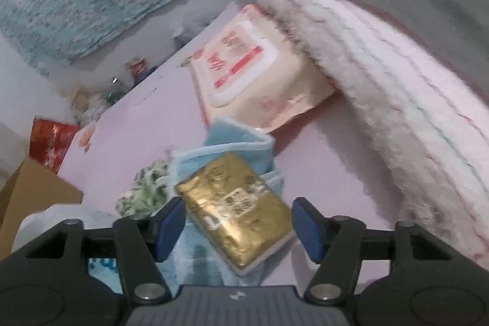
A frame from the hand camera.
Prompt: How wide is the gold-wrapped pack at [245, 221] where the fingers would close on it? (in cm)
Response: roughly 7.5 cm

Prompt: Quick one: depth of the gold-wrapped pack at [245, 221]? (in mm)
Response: Close to 189 mm.

